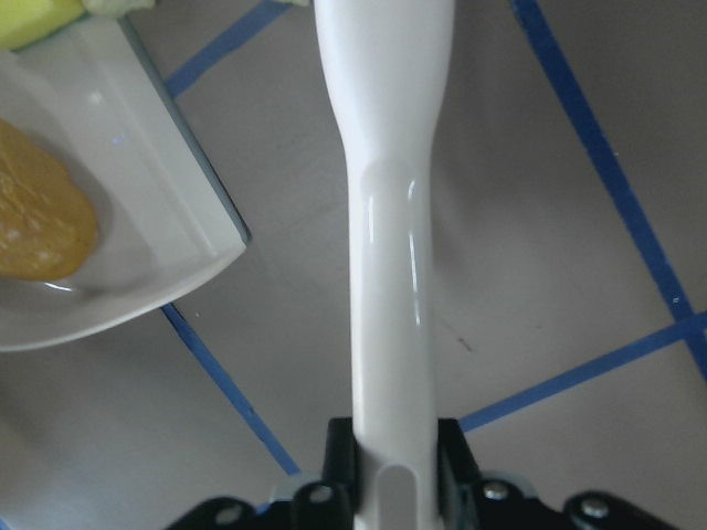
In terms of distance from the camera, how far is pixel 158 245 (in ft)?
0.923

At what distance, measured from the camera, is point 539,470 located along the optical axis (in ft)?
0.961

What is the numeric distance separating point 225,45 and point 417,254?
0.535 feet

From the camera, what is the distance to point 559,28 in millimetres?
221

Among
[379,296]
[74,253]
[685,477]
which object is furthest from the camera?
[685,477]

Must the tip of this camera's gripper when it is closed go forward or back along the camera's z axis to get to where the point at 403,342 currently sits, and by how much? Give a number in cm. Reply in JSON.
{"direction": "back", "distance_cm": 2.1}

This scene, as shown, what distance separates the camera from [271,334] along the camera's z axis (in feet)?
0.950

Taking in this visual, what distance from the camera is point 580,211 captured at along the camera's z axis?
0.244m

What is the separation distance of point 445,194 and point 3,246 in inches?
8.24

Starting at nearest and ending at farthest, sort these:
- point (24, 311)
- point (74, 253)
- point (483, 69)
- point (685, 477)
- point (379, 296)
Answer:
point (379, 296) < point (483, 69) < point (74, 253) < point (685, 477) < point (24, 311)

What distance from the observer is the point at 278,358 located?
0.964ft

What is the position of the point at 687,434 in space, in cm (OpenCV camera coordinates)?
(17.6, 9.3, 27.3)

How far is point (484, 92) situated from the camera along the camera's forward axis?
233 mm

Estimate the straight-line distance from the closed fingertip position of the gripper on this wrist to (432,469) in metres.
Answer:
0.022

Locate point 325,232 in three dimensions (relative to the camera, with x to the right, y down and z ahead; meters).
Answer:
(-0.018, -0.015, 0.265)

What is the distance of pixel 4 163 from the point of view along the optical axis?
232 millimetres

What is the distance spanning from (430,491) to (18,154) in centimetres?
23.6

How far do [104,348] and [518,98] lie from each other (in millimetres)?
272

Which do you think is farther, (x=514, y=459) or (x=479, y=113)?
(x=514, y=459)

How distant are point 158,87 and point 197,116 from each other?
2.3 centimetres

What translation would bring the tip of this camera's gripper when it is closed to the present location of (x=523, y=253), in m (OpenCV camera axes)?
(0.070, -0.064, 0.095)

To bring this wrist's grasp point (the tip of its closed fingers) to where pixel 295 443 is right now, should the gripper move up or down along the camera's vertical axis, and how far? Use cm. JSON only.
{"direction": "down", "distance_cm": 5.1}

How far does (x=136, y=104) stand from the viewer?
0.847 feet

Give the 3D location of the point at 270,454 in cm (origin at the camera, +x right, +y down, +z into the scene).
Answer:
(-5.6, 12.0, 31.7)

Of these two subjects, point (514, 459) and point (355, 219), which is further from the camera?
point (514, 459)

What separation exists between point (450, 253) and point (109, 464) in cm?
26.6

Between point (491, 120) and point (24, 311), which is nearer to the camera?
point (491, 120)
